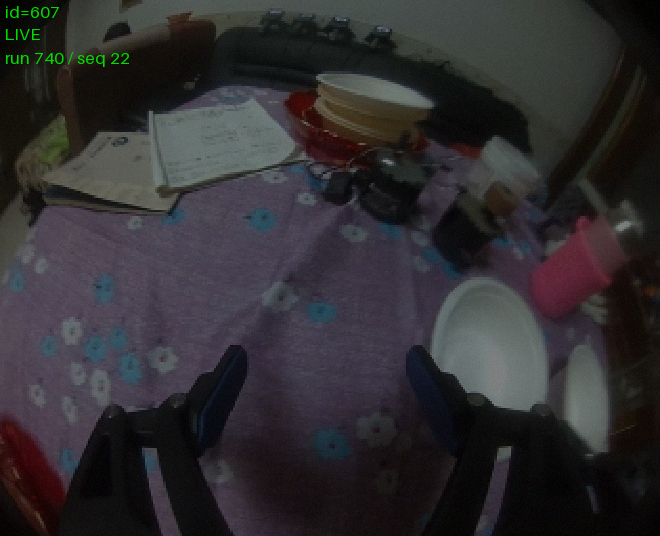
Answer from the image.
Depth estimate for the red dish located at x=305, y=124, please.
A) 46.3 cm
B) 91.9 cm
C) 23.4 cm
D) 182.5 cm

C) 23.4 cm

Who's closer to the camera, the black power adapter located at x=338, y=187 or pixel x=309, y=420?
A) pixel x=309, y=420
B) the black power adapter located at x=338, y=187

A) pixel x=309, y=420

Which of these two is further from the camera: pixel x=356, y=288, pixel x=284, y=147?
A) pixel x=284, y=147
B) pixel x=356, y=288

A) pixel x=284, y=147

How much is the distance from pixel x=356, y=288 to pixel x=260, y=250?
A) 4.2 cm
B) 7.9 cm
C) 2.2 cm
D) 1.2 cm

B) 7.9 cm

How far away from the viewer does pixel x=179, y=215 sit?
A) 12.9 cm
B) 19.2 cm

B) 19.2 cm

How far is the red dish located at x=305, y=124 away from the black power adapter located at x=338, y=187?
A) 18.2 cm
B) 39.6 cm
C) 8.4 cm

C) 8.4 cm

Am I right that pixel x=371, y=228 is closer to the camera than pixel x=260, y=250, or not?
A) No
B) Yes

A) No

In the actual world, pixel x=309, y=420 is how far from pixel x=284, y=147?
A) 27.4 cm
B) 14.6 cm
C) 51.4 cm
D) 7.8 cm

A) 27.4 cm

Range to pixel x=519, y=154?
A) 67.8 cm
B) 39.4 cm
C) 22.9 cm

C) 22.9 cm

